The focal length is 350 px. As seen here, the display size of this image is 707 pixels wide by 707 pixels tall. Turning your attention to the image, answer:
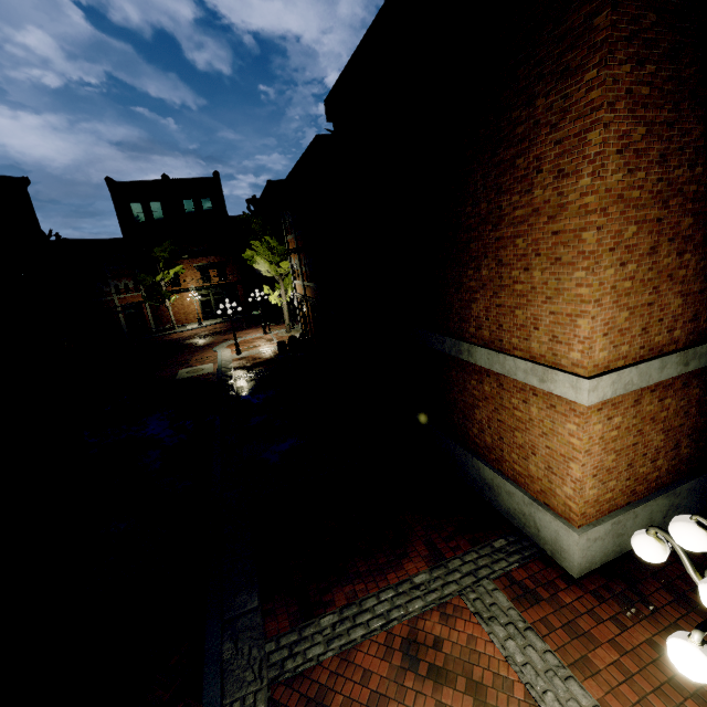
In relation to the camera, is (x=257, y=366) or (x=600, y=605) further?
(x=257, y=366)

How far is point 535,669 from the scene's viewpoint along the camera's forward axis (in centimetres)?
471

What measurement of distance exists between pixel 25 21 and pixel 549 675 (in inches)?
5241

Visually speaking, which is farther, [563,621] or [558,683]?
[563,621]

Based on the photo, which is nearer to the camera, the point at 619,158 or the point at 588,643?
the point at 619,158

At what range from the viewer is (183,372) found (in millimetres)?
21297

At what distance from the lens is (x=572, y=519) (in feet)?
19.1

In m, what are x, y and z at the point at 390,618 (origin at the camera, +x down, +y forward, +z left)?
(4.19, 5.60, -0.59)

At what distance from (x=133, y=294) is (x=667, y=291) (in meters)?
42.0

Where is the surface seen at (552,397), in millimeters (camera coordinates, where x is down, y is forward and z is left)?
(701, 5676, -3201)

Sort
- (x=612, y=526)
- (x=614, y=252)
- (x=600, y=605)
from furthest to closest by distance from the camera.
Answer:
(x=612, y=526) > (x=600, y=605) > (x=614, y=252)

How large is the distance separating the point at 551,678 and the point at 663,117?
7.32 metres

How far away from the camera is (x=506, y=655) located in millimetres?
4906

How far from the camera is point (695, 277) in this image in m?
5.37

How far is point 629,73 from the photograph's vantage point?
13.5ft

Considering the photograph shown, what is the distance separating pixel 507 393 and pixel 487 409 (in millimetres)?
779

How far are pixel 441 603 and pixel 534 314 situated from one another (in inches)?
194

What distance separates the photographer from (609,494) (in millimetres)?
5848

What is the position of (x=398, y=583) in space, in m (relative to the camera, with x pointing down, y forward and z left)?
(4.01, 6.15, -0.78)

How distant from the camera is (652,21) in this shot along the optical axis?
13.4 feet

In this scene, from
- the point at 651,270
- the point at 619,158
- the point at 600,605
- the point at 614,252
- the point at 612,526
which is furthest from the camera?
the point at 612,526

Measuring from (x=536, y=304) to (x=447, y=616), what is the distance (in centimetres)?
511

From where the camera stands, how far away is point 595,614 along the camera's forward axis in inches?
209
